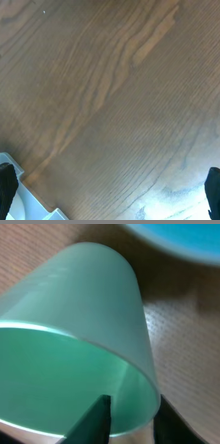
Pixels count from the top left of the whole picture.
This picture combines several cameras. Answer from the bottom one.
How far apart are point x=190, y=250 and point x=218, y=271 in real space, point to point? (in millimetres)
-> 21 mm
How far into the scene is point x=12, y=236, counting from the camera?
[1] 81 mm
[2] 144 mm
[3] 258 mm
[4] 45 mm
-> 2
Point x=158, y=264 or point x=186, y=388: which one is farther away from the camera?
[1] point x=186, y=388
[2] point x=158, y=264
-> 1
I'd like to know the distance between point x=158, y=264 and point x=186, y=388.
[1] 103 mm
[2] 224 mm
[3] 48 mm
-> 1
I want to know how far point x=218, y=271 is from the camera.
[1] 197 mm
[2] 112 mm
-> 2
